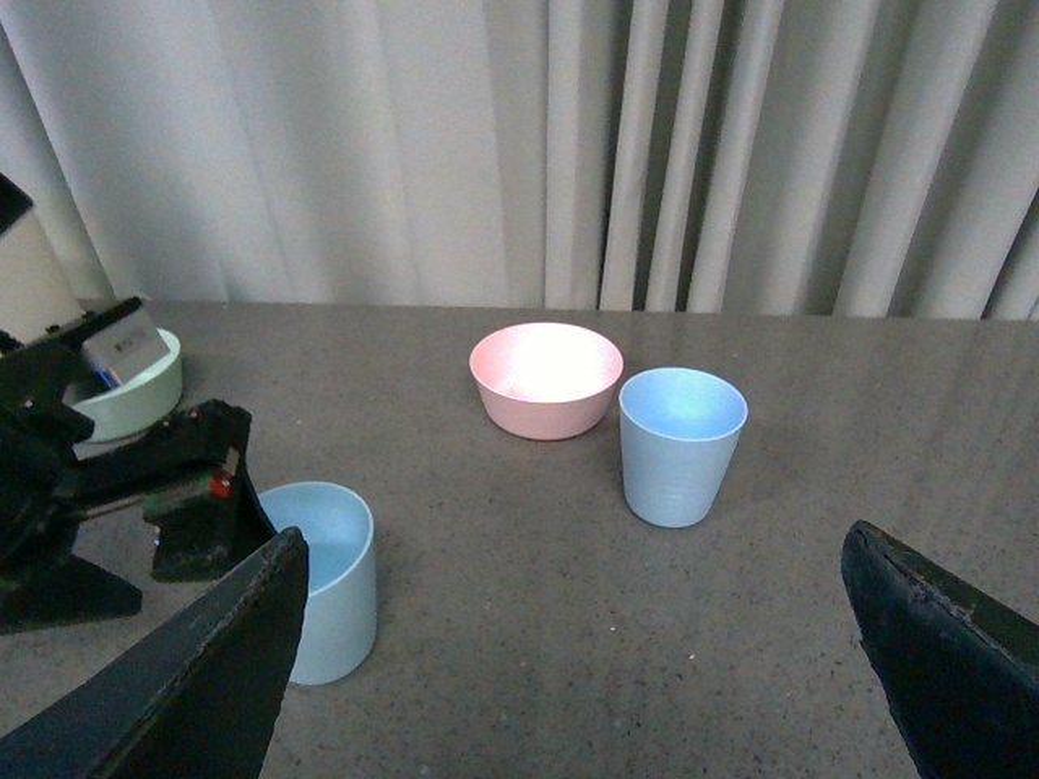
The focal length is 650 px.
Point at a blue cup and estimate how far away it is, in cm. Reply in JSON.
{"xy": [684, 414], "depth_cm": 43.5}
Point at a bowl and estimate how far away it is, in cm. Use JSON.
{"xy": [546, 377], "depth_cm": 55.9}
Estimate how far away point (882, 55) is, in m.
0.556
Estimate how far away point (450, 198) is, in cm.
63.9
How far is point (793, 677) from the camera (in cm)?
32.9
